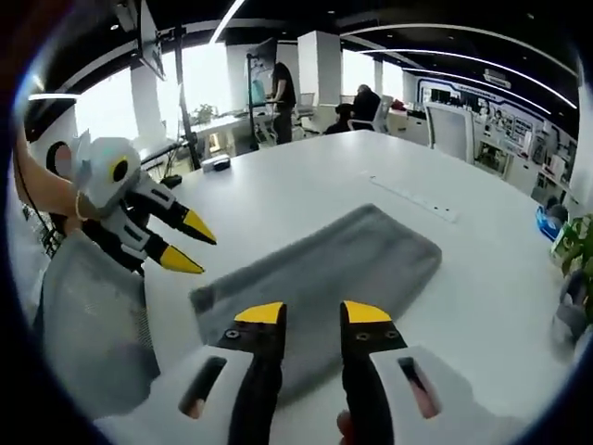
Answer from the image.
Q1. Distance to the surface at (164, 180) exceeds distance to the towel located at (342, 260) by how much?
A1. 0.9 feet

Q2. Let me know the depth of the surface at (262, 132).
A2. 7.4 feet

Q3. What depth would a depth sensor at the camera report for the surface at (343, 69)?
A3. 13.0 feet

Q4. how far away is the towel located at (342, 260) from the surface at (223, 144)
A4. 11.6 feet

